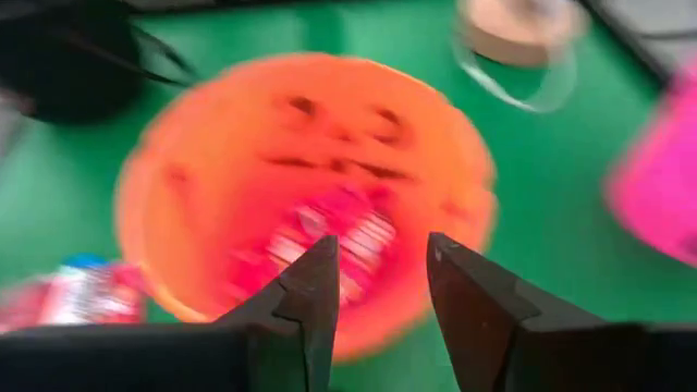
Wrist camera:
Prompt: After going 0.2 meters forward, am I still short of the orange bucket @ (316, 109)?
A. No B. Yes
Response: A

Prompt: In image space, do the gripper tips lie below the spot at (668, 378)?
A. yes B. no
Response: B

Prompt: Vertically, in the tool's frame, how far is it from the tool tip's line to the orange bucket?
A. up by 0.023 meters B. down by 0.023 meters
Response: A

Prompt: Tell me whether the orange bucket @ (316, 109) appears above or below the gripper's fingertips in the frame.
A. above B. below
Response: A

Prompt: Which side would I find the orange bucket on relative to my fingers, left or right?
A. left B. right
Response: A

